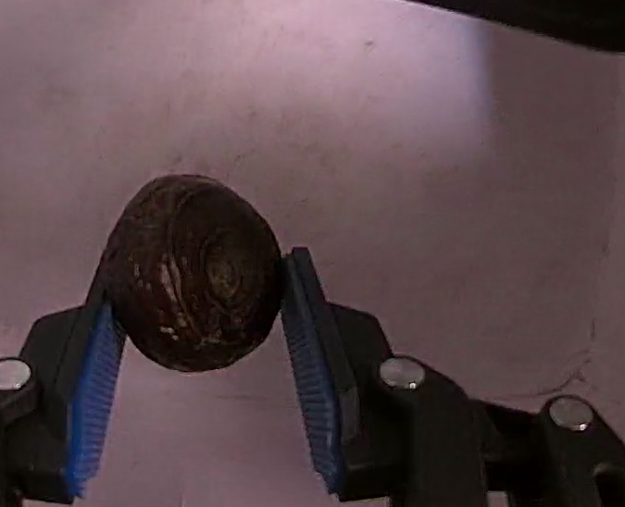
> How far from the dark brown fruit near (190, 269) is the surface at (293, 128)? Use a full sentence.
As the crow flies, the surface at (293, 128) to the dark brown fruit near (190, 269) is 7.9 cm.
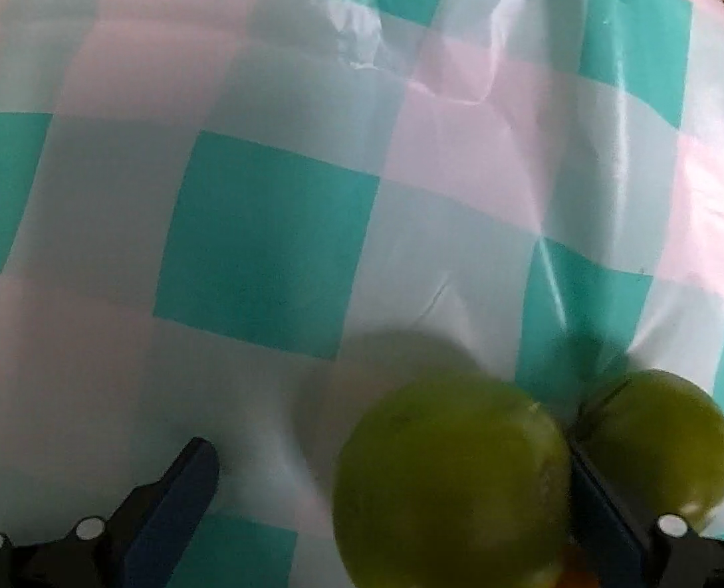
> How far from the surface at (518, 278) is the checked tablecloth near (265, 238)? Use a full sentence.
As the crow flies, the checked tablecloth near (265, 238) to the surface at (518, 278) is 8.0 cm.
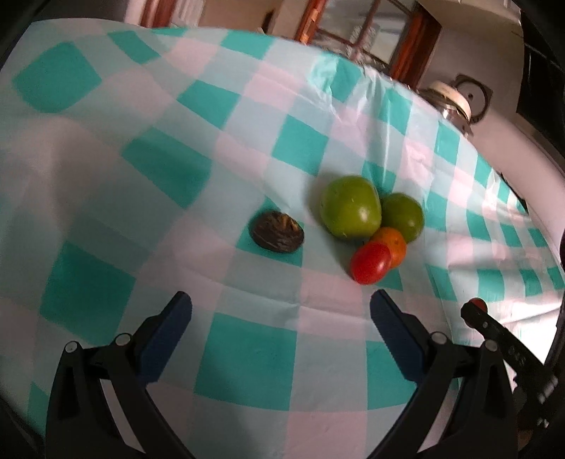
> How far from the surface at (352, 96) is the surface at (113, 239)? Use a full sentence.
As the crow flies, the surface at (113, 239) to the surface at (352, 96) is 27.9 cm.
